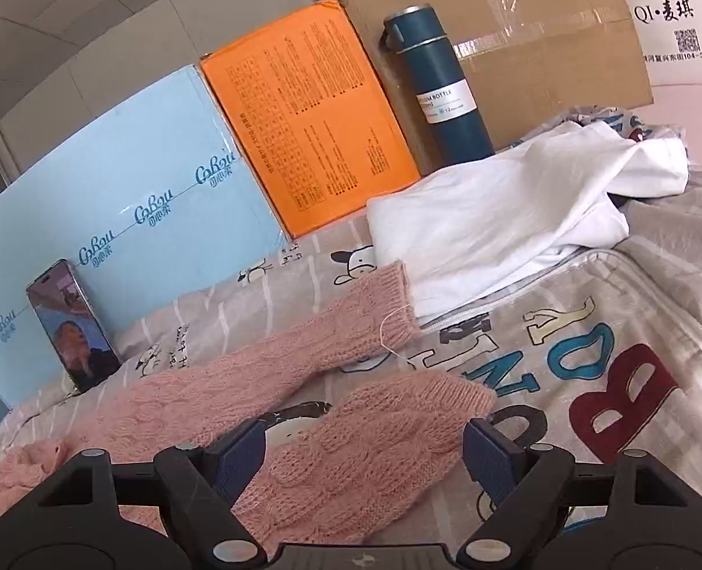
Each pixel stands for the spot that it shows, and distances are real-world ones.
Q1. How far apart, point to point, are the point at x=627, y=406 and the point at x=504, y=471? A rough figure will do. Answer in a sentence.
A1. That's roughly 4 inches.

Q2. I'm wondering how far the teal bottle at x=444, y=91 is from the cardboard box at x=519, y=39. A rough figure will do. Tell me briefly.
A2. Looks like 7 inches.

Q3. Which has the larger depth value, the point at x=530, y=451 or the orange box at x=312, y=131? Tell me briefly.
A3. Probably the orange box at x=312, y=131.

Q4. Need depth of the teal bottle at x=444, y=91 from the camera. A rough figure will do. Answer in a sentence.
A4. It's roughly 18 inches from the lens.

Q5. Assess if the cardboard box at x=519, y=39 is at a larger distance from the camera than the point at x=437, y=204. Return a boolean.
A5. True

